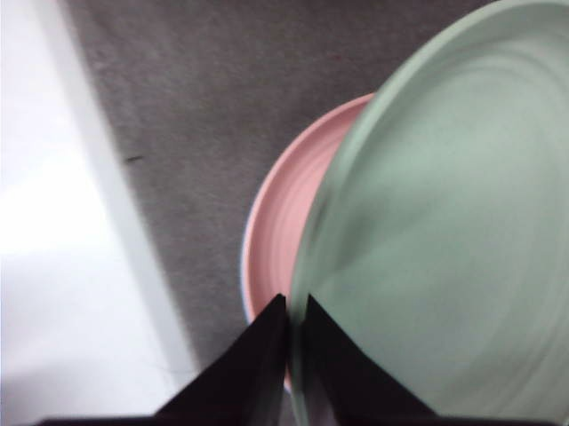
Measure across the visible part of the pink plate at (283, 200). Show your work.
Actual size: about 11.6 cm
Edge pixels: (245, 310), (328, 113)
Apparent size = sqrt((328 - 245)^2 + (310 - 113)^2) = 214 px
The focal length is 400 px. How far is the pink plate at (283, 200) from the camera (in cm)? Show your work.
Distance = focal length * actual size / apparent size = 400 * 11.6 / 214 = 21.7 cm
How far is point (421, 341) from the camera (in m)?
0.149
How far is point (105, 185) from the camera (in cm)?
23.4
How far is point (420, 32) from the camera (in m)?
0.264
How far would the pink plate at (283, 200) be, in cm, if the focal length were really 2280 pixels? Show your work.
Distance = focal length * actual size / apparent size = 2280 * 11.6 / 214 = 123.6 cm
